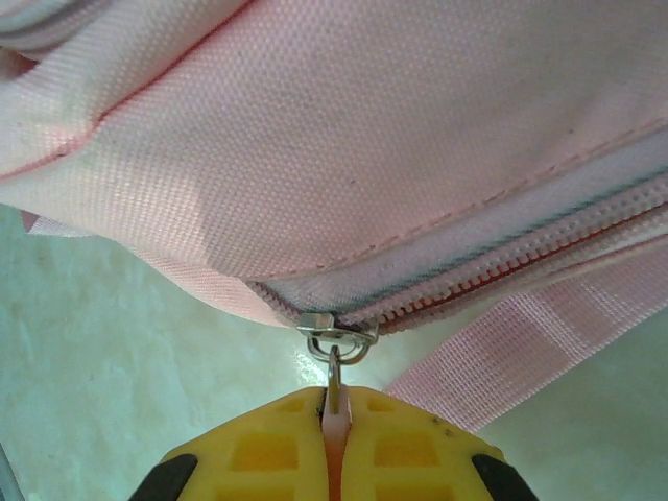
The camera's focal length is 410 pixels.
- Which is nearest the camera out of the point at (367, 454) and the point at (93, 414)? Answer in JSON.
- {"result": "point at (367, 454)"}
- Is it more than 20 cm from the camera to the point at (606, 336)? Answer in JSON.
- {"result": false}
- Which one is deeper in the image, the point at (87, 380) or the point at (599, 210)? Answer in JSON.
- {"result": "point at (87, 380)"}
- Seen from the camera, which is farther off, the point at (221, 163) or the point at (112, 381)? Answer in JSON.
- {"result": "point at (112, 381)"}
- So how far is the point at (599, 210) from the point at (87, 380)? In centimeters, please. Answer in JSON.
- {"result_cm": 23.0}
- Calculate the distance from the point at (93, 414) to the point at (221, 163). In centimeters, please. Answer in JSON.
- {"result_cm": 17.9}
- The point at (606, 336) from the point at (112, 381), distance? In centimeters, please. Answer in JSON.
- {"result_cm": 20.4}
